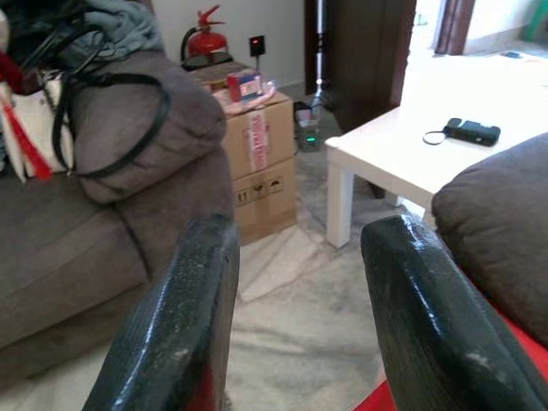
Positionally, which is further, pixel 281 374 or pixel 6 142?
pixel 281 374

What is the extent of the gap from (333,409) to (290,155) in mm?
654

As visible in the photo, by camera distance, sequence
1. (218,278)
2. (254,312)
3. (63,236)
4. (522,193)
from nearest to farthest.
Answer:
(218,278) < (522,193) < (63,236) < (254,312)

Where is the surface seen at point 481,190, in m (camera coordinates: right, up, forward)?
(0.240, 0.017, 0.440)

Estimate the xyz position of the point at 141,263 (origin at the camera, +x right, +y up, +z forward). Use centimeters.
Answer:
(-27.0, -11.7, 77.4)

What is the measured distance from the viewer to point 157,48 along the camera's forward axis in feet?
3.13

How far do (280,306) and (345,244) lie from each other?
0.29m

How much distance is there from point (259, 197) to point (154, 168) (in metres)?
0.49

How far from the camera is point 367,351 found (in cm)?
89.6

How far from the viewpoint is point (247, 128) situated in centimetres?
98.5

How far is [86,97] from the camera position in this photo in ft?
2.63

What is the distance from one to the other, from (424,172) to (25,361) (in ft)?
3.05

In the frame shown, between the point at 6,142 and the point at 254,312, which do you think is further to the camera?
the point at 254,312

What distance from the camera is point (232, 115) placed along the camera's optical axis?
3.134 ft

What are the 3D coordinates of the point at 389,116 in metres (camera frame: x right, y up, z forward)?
(0.318, 0.245, 1.052)

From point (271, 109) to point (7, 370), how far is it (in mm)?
827

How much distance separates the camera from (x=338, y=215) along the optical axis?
42.28 inches

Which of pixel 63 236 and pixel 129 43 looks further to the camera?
pixel 129 43

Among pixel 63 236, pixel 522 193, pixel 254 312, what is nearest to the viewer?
pixel 522 193

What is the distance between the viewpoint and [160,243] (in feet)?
2.57

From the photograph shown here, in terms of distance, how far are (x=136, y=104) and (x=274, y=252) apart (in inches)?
25.00

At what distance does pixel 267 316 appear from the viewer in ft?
3.24

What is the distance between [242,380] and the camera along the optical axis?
34.01 inches
